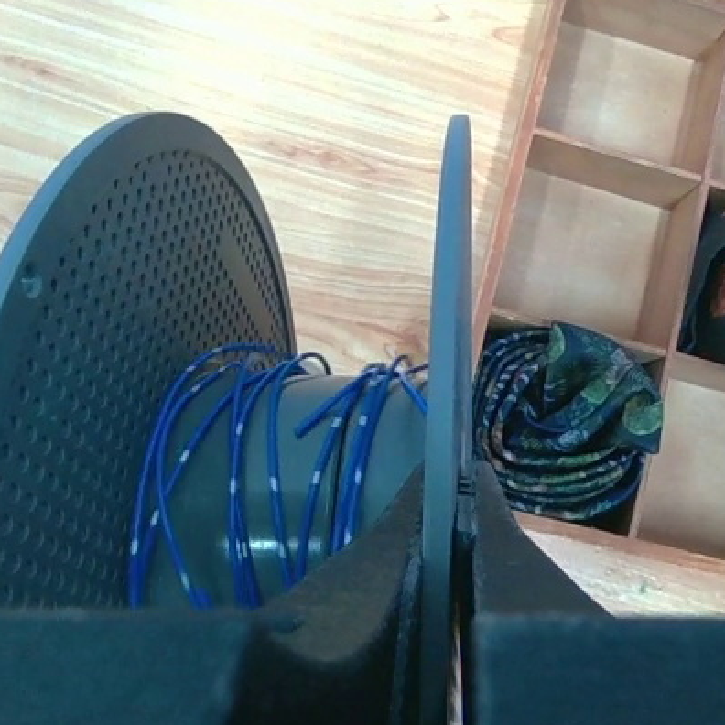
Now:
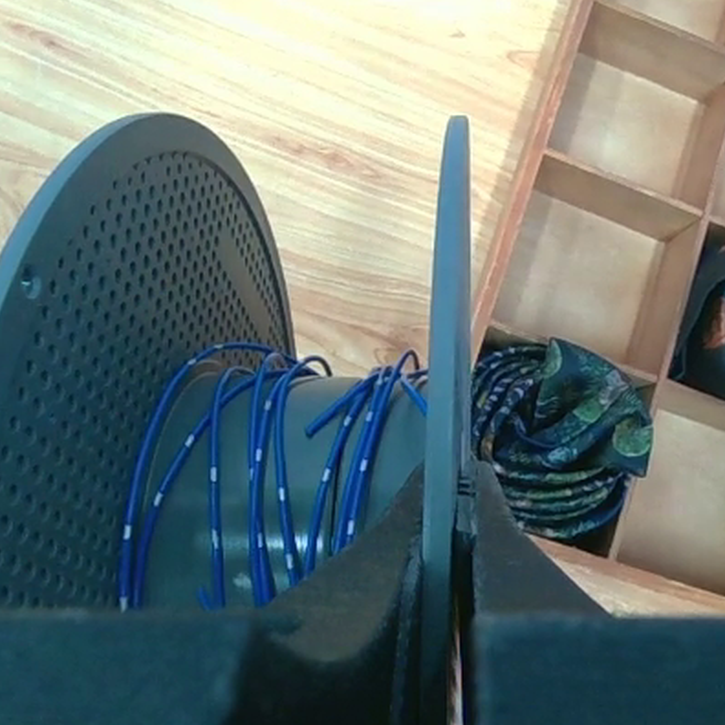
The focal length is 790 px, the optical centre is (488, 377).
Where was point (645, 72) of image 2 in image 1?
[636, 36]
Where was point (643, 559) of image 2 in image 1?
[666, 533]
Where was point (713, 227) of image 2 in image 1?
[714, 192]
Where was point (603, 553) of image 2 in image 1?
[623, 532]
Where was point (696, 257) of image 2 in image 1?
[698, 224]
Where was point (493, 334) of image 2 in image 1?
[496, 321]
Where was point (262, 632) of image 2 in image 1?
on the gripper
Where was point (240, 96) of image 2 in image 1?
[230, 104]
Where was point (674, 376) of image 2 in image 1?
[684, 347]
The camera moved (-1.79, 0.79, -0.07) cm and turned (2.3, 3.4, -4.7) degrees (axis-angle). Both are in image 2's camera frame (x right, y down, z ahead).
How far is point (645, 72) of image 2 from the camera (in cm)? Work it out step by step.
Same point in image 1: (636, 36)
Lens distortion: small
Corrected for the turn = (636, 36) rotated by (-2.3, -3.4, 4.7) degrees = (611, 87)
Parallax in x = 611 - 645 = -34 px
Pixels from centre = 611 - 488 = 123 px
Depth = (focal length × move right - pixels from centre × move ahead) / parallax = (790 × (-1.79) - 123 × (-0.07)) / (-34) = (-1414.1 - (-8.61)) / (-34) = -1405.49 / (-34) = 41.3 cm
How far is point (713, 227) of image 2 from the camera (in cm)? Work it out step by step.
Same point in image 1: (714, 192)
Lens distortion: small
Corrected for the turn = (714, 192) rotated by (-2.3, -3.4, 4.7) degrees = (675, 244)
Parallax in x = 675 - 713 = -38 px
Pixels from centre = 675 - 488 = 187 px
Depth = (focal length × move right - pixels from centre × move ahead) / parallax = (790 × (-1.79) - 187 × (-0.07)) / (-38) = (-1414.1 - (-13.09)) / (-38) = -1401.01 / (-38) = 36.9 cm
